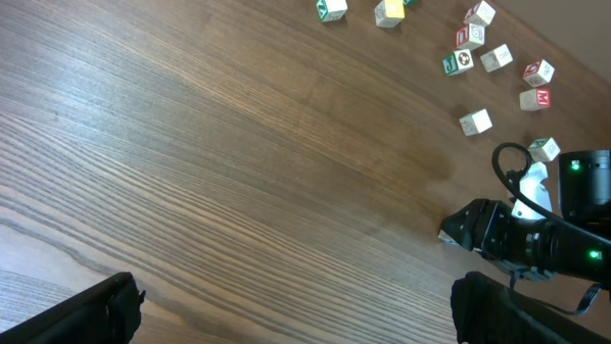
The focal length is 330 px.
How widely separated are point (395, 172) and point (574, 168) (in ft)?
0.701

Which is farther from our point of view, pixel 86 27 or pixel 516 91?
pixel 516 91

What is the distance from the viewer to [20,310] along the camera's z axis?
34.8 cm

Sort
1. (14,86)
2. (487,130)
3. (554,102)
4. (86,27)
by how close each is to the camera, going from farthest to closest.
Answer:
(554,102) > (487,130) > (86,27) > (14,86)

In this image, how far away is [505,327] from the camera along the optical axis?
0.250ft

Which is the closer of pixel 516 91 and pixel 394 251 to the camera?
pixel 394 251

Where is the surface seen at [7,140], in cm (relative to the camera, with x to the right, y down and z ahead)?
(-32.7, -3.5, 35.5)

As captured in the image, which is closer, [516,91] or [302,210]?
[302,210]

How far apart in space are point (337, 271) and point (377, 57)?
32.0 centimetres

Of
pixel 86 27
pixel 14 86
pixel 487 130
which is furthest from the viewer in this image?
pixel 487 130

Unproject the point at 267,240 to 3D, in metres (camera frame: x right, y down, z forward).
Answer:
(-0.050, 0.089, 0.431)

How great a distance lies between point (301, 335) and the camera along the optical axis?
1.423ft

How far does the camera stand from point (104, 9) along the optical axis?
39.5 centimetres

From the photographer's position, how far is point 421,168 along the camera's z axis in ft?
1.672

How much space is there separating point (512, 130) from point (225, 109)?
481mm

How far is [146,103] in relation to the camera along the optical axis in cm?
40.1

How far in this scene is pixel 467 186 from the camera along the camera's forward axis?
53.2 cm

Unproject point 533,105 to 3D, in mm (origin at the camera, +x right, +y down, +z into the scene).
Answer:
(389, -113, 566)

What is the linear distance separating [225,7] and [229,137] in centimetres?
17.5

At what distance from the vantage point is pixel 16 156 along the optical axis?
0.357 m

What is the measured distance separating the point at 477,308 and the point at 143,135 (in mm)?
400

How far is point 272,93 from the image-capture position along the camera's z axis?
1.472 feet

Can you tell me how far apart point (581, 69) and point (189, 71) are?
0.712 m
